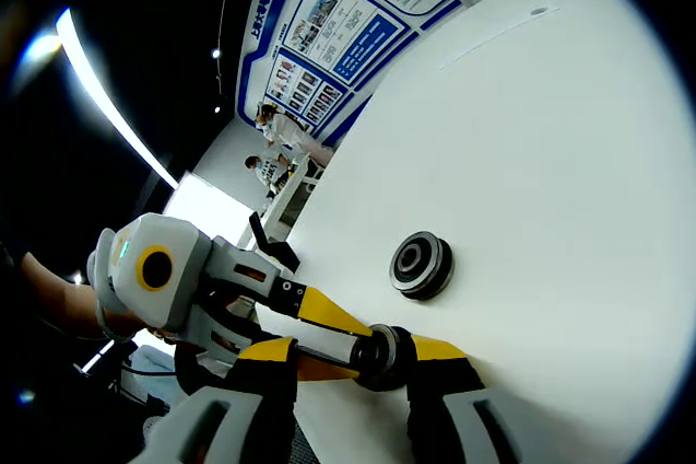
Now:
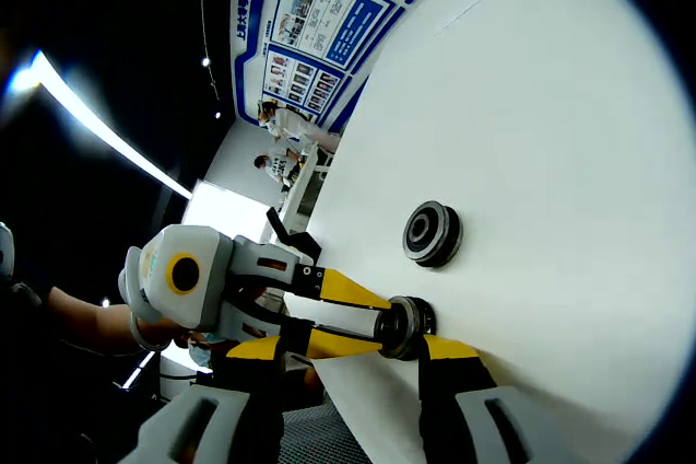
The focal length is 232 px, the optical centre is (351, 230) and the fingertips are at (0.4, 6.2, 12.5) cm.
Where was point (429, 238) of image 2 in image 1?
[420, 269]
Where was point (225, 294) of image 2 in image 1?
[196, 297]
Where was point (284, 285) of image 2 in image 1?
[260, 297]
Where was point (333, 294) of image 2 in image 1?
[312, 315]
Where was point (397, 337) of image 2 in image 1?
[375, 366]
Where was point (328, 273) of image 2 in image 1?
[309, 291]
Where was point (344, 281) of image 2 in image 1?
[325, 302]
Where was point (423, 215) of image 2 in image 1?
[415, 245]
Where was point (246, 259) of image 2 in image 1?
[223, 263]
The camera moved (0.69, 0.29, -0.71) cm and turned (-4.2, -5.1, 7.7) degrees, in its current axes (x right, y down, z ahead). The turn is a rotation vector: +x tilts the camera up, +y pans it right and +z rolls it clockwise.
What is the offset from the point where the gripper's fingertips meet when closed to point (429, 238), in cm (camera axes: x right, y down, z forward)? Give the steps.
In image 1: (420, 269)
Lens distortion: small
Without the rotation = (420, 269) rotated by (4.2, 5.1, -7.7) degrees = (446, 242)
Disparity in x = 446 - 429 = 17 px
Pixels from centre = 446 - 351 = 95 px
Depth = (focal length * move right - pixels from centre * move ahead) / disparity = (232 * 0.69 - 95 * (-0.71)) / 17 = (160.08 - (-67.45)) / 17 = 227.53 / 17 = 13.4 cm
Right of the camera: about 4.7 cm
Down from the camera: about 0.4 cm
From the fingertips = (right, down, depth) - fingertips = (4.7, 0.4, 13.4) - (0.4, 6.2, 12.5) = (4.3, -5.8, 0.9) cm
Is that point where the fingertips would close? no
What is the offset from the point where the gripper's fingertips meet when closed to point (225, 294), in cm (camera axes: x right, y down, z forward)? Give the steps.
In image 1: (196, 297)
Lens distortion: too large to triangulate
Estimated depth: about 15.6 cm
Right of the camera: about -9.8 cm
Down from the camera: about 5.0 cm
From the fingertips = (right, down, depth) - fingertips = (-9.8, 5.0, 15.6) - (0.4, 6.2, 12.5) = (-10.2, -1.2, 3.1) cm
Is that point where the fingertips would close? no
